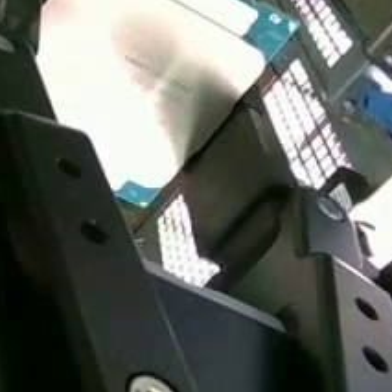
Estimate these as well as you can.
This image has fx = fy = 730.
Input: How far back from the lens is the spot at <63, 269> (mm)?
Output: 74
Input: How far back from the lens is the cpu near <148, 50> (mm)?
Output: 147
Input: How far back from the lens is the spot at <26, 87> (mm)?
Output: 103
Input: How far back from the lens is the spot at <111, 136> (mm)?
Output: 154
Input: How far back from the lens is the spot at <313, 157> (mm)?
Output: 290
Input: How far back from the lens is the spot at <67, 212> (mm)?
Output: 82
